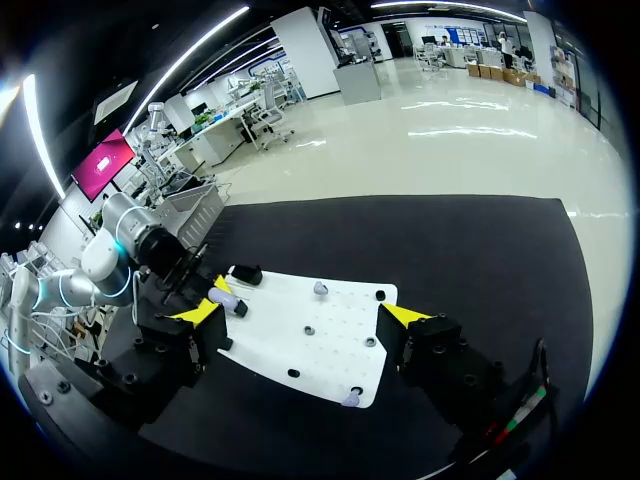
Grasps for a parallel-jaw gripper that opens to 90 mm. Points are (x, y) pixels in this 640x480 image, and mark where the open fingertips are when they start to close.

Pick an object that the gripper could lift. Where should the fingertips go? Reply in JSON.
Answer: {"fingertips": [[294, 385], [295, 362]]}

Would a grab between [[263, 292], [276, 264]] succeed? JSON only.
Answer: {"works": false, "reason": "slips"}

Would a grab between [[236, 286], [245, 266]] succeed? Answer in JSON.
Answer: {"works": true}

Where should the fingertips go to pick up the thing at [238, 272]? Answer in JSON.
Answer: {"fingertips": [[234, 286], [246, 264]]}

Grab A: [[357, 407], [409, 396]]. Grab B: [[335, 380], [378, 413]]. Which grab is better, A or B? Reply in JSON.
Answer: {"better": "B", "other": "finger_hits_object"}

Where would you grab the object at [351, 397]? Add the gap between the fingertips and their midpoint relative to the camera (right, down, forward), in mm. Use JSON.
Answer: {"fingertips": [[348, 381], [359, 413]], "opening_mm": 42, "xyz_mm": [49, 176, 172]}

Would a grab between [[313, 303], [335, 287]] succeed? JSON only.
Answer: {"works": true}

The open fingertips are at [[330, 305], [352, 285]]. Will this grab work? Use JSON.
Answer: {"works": false, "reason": "slips"}

